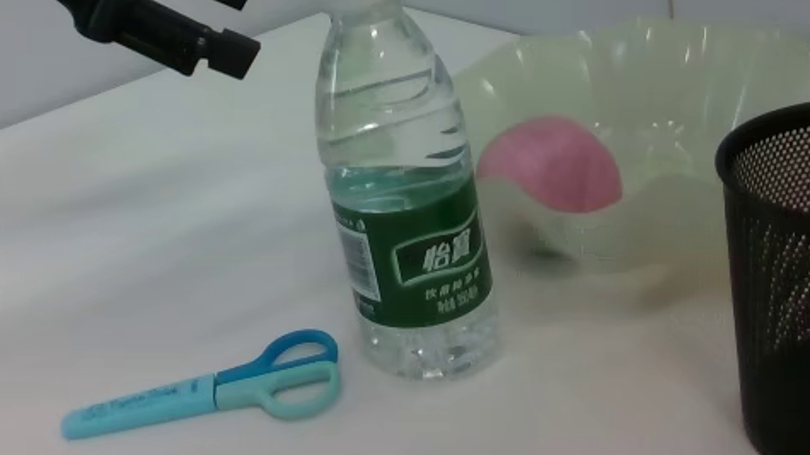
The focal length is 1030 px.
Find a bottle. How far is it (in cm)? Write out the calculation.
Position in the image: (399, 186)
Endpoints: (324, 178), (469, 146)
Size in pixels = sqrt((469 - 324)**2 + (178 - 146)**2) = 148 px
True size ~ 5.8 cm
Depth = focal length * true size / size in pixels = 1030 * 5.8 / 148 = 40.4 cm
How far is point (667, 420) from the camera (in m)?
0.373
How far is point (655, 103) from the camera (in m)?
0.573
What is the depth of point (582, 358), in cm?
41.7
